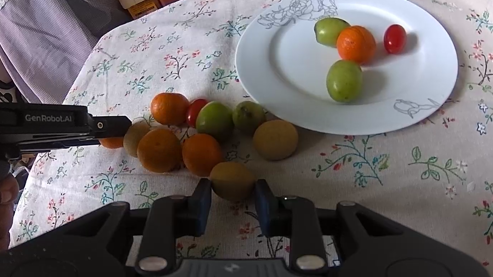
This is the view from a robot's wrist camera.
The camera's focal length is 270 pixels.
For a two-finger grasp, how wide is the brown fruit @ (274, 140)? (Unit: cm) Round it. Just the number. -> 3
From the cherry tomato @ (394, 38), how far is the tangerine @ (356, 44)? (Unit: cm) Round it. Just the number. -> 4
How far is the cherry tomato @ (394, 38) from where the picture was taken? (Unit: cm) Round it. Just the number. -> 19
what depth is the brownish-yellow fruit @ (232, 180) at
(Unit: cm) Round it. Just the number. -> 14
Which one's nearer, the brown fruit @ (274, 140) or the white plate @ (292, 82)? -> brown fruit
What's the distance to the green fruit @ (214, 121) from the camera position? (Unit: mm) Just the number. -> 193
